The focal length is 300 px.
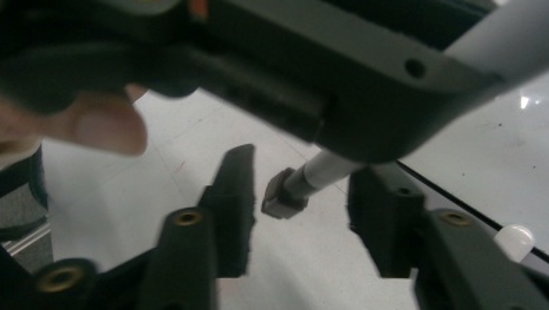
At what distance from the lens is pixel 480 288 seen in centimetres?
5.0

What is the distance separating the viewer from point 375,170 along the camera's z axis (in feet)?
0.27

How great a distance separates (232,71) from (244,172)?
0.117 ft

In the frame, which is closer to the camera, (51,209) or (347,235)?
(347,235)

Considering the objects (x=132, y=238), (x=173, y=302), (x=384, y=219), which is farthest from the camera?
(x=132, y=238)

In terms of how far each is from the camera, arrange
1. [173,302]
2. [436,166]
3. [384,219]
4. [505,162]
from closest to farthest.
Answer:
[173,302] → [384,219] → [505,162] → [436,166]

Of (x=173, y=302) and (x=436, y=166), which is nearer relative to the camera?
(x=173, y=302)

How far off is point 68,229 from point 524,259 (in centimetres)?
30.4

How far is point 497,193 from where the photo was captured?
0.466ft

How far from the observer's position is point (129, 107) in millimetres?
76

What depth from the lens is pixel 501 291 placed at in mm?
50

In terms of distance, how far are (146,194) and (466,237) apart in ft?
0.79

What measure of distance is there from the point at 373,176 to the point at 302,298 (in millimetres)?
118

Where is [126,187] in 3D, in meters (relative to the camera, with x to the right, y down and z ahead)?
(-0.129, 0.028, 0.262)

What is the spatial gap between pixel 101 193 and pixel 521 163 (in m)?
0.30

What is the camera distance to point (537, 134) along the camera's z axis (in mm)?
134

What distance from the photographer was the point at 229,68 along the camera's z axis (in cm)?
6.0

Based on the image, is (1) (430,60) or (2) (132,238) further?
(2) (132,238)

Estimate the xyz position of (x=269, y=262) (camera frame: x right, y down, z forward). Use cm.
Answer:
(-0.3, 6.7, 19.0)

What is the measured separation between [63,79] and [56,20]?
1.2cm

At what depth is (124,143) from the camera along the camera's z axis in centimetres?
7.7

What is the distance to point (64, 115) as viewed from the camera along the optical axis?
73 millimetres

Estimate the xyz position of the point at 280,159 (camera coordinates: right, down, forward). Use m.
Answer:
(0.005, 0.004, 0.241)
